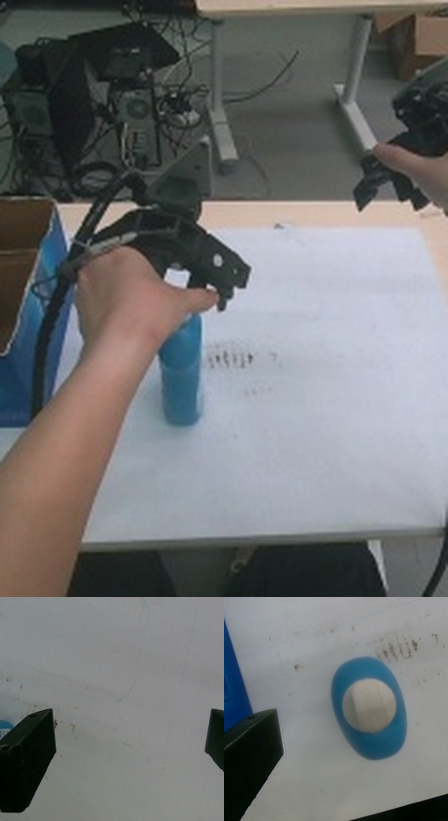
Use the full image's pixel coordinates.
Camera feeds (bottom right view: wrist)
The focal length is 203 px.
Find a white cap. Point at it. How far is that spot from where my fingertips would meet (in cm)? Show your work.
Where the fingertips would meet: at (378, 720), depth ≈ 11.2 cm
White cap: at (370, 706), depth ≈ 11.5 cm
Ahead = object depth - fingertip depth = 11.5 - 11.2 = 0.3 cm
Right of the fingertips ≈ -0.5 cm
Down from the fingertips ≈ -0.8 cm
Distance = sqrt(ahead^2 + right^2 + down^2) = sqrt(0.3^2 + (-0.5)^2 + (-0.8)^2) = 1.0 cm
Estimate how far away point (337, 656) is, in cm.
30.3
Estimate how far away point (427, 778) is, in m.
0.318
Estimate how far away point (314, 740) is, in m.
0.313
